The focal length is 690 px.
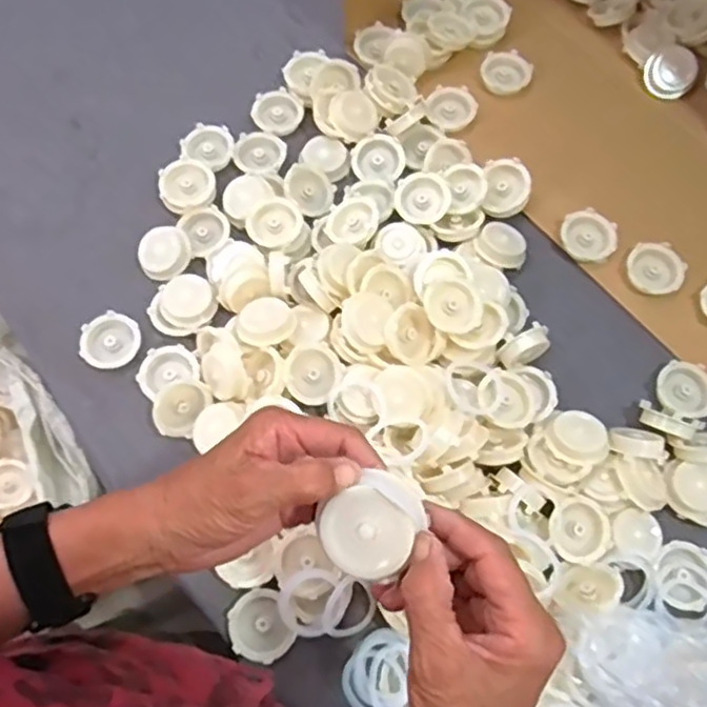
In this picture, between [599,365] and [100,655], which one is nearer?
[100,655]

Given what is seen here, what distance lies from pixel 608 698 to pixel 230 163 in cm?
64.0

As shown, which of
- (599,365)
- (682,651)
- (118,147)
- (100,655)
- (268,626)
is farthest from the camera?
(118,147)

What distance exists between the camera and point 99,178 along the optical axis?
0.783 meters

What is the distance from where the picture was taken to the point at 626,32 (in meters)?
0.828

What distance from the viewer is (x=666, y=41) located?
81.0 centimetres

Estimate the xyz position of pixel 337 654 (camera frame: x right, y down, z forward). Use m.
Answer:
(-0.014, 0.265, 0.608)

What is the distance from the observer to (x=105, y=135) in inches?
31.42

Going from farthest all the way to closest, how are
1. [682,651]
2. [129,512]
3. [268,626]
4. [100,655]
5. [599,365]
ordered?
1. [599,365]
2. [268,626]
3. [682,651]
4. [100,655]
5. [129,512]

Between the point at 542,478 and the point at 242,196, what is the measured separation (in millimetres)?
420

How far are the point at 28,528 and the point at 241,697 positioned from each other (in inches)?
7.26

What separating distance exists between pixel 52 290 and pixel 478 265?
44.9cm

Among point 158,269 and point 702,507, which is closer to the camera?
point 702,507

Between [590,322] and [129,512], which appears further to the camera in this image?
[590,322]

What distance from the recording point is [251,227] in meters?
0.728

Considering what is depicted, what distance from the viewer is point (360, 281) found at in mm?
672

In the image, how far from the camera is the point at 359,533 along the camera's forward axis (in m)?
0.351

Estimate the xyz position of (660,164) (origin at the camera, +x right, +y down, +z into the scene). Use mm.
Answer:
(352, -217, 793)

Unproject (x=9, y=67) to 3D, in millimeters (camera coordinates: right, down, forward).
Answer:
(-399, -332, 801)

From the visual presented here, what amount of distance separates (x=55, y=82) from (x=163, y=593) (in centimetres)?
88.8

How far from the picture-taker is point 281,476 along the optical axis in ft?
1.128

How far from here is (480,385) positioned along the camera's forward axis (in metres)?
0.656

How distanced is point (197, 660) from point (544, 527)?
12.75 inches
